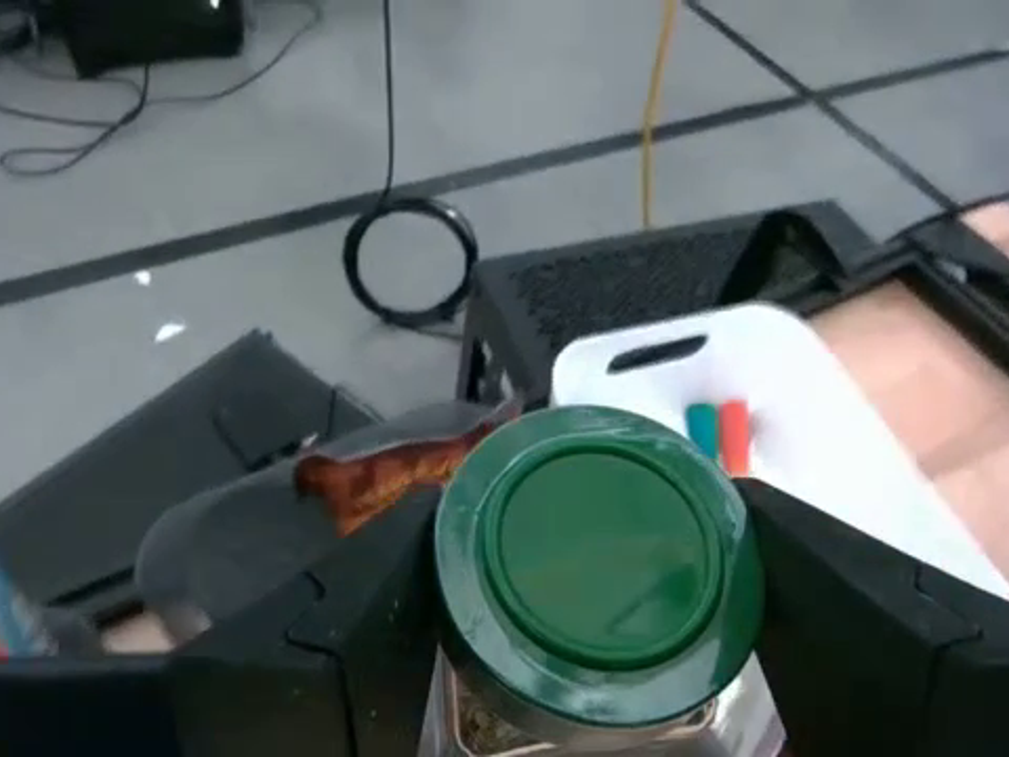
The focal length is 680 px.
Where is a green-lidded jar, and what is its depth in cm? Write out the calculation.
Pixel: (591, 551)
Opposite edges: (436, 566), (759, 566)
Size in pixels = 759 - 436 = 323 px
True size: about 4.2 cm
Distance = focal length * true size / size in pixels = 680 * 4.2 / 323 = 8.8 cm
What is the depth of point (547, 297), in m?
0.812
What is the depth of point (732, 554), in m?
0.089
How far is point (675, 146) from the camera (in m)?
2.093
